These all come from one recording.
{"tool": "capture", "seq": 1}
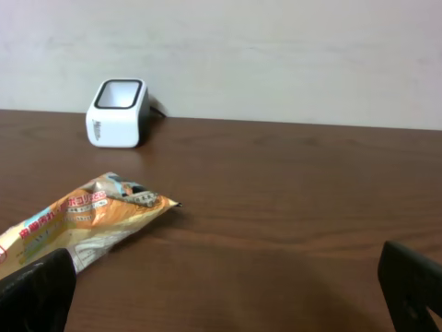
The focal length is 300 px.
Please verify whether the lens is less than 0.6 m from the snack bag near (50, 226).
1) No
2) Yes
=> 2
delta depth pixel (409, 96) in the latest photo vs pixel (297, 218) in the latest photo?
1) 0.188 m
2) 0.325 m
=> 1
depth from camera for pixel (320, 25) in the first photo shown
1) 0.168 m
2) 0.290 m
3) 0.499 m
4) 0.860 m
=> 3
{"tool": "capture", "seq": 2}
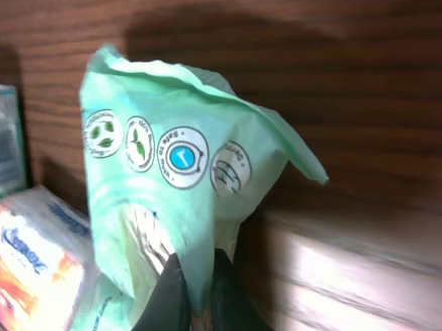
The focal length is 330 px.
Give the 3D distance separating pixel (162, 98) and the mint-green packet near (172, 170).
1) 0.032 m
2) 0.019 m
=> 2
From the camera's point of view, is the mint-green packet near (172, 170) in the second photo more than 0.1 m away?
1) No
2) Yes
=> 1
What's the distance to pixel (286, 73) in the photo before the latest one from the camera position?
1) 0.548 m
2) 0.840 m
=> 1
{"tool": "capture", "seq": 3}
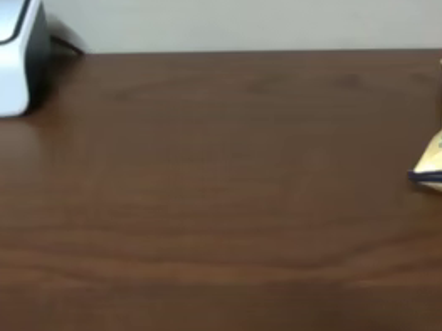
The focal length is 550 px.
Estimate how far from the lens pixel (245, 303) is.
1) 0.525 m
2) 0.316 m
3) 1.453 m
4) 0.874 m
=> 2
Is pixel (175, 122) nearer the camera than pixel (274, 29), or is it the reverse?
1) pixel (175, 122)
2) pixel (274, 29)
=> 1
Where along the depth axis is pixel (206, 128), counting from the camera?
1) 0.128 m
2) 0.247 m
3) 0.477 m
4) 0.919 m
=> 3
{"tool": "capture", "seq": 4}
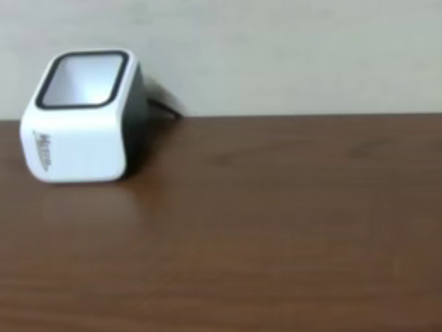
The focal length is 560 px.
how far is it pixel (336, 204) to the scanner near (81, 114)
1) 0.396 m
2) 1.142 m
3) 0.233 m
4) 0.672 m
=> 3
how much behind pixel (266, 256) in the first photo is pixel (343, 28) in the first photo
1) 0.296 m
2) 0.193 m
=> 2
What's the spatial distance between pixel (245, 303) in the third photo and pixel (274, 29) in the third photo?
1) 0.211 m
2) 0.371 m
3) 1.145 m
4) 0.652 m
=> 2
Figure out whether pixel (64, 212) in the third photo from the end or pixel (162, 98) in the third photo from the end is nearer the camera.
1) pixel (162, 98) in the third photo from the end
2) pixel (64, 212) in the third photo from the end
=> 1
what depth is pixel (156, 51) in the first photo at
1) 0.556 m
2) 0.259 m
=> 1
